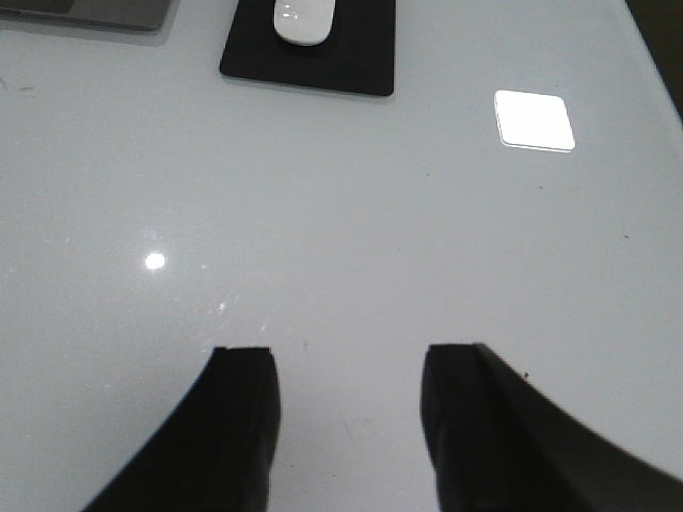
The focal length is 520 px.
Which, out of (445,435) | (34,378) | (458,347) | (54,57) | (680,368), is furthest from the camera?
(54,57)

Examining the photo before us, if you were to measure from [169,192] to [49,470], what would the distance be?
0.668ft

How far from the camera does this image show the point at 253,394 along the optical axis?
0.311ft

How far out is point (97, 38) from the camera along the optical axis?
0.496 meters

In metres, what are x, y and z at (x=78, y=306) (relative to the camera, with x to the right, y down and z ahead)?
(-0.172, 0.041, 0.350)

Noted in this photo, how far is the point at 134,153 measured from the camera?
42.7 cm

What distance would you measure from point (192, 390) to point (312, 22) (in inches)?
18.84

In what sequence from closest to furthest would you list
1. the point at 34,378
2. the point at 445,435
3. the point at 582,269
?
the point at 445,435
the point at 34,378
the point at 582,269

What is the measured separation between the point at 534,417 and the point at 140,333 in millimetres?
307

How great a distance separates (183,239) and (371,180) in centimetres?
15.9

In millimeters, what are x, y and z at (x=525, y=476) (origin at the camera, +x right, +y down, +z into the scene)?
(27, 34, 78)

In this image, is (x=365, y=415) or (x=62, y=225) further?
(x=62, y=225)

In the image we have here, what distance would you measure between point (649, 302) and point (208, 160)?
1.185ft

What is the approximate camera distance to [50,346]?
0.334 m

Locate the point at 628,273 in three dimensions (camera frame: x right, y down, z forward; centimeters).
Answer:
(22.6, 2.3, 41.4)

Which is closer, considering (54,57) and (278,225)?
(278,225)

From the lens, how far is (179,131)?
17.50 inches

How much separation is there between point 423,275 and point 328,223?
0.273 ft

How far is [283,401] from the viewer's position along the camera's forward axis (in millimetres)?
330

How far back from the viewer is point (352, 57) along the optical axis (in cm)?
51.9

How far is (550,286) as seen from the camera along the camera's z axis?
40.0 centimetres

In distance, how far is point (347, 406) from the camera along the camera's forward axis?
0.333 metres
